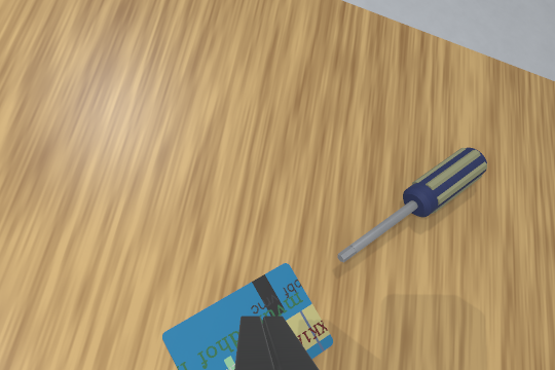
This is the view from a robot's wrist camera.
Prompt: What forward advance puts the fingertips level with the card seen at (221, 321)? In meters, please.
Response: Approx. 0.107 m

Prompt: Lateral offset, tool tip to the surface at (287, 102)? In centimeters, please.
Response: Right: 3.3 cm

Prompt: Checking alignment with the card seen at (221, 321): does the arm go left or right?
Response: Left

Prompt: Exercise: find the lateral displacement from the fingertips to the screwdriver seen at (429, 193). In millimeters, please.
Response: Right: 119 mm

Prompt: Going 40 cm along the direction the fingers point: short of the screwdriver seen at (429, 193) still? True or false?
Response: False

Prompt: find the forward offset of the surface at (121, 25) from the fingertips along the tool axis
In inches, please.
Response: Approx. 7.1 in

